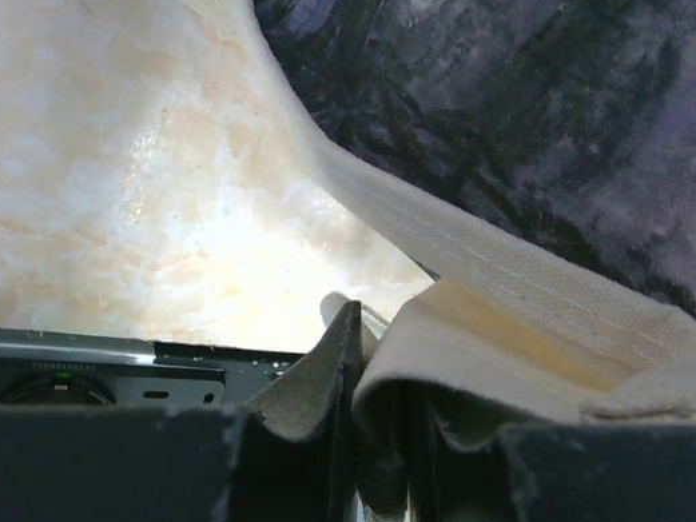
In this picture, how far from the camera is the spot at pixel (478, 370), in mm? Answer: Approximately 97 mm.
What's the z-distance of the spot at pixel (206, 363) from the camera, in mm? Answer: 363 mm or so.
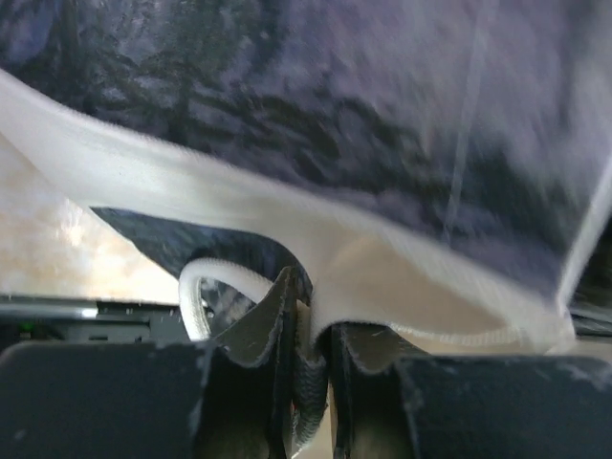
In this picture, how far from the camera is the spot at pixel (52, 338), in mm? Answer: Approximately 308 mm.
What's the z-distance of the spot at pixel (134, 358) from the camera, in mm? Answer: 33 mm or so.
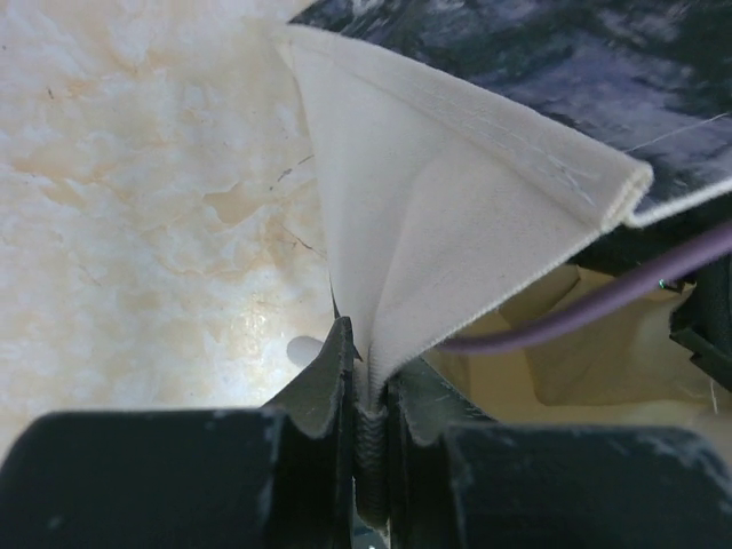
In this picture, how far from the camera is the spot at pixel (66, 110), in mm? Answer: Approximately 298 mm.
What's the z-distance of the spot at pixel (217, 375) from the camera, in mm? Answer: 364 mm or so.
